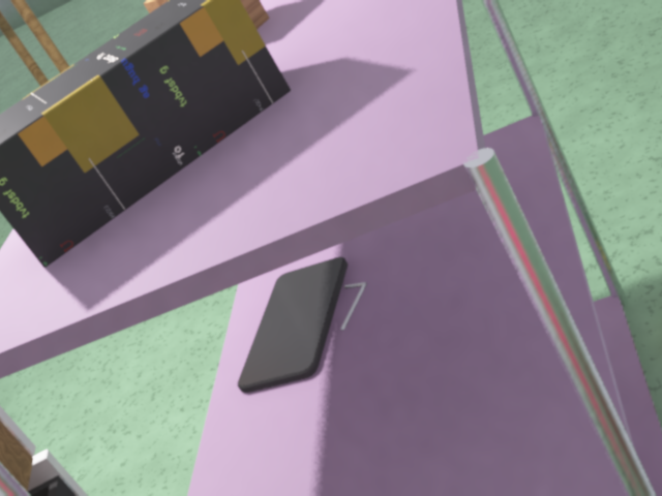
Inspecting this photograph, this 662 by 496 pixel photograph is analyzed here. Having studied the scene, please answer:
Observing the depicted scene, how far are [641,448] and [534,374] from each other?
27.0 cm

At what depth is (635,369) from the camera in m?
0.94

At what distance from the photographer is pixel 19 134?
527mm

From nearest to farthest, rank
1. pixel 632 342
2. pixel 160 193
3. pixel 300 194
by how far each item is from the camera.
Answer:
pixel 300 194 → pixel 160 193 → pixel 632 342

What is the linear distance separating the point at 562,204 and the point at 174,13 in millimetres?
366

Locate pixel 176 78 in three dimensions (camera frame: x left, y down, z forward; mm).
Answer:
(88, -97, 558)

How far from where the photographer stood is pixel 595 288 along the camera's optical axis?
1083 millimetres

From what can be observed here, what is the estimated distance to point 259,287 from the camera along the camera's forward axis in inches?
36.11

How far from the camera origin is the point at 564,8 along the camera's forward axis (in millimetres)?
1735

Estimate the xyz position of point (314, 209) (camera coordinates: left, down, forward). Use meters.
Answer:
(0.007, -0.018, 0.448)

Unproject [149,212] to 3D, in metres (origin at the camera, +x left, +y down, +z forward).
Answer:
(0.101, -0.020, 0.544)

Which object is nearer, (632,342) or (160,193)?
(160,193)

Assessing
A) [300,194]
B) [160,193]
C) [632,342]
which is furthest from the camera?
[632,342]

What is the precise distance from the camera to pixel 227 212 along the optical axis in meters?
0.49

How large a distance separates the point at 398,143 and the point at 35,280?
224mm

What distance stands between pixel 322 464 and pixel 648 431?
348 mm

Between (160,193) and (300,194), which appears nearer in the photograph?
(300,194)

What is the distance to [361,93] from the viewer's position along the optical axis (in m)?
0.54

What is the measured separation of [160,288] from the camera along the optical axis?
1.511 ft

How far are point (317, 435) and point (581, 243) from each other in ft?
1.87

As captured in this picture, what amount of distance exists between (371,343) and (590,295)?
0.17 meters

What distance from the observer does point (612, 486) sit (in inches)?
21.39
